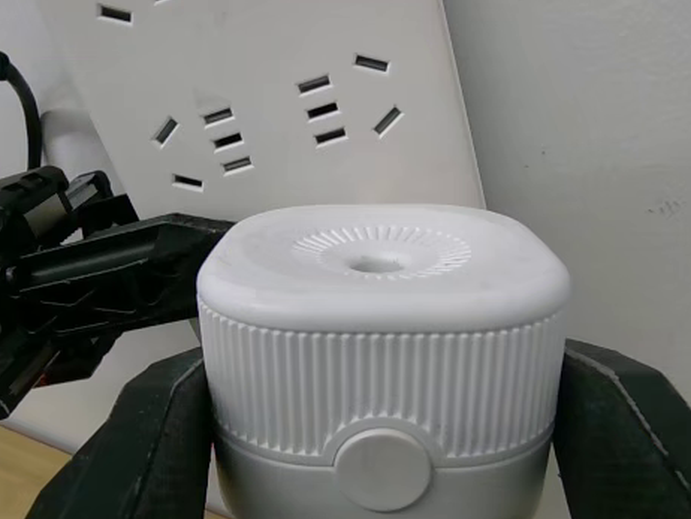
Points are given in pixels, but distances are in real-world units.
the spot at (585, 153)–the spot at (256, 446) distance: 5 inches
which nearer the spot at (407, 246) vs the spot at (645, 486): the spot at (645, 486)
depth at the spot at (585, 153): 7 inches
lens-to-spot at (575, 84) distance: 6 inches
closer to viewer the spot at (501, 130) vs the spot at (256, 446): the spot at (256, 446)
the spot at (347, 377) distance from viewpoint: 3 inches
the spot at (575, 84) / the spot at (347, 377) distance: 5 inches
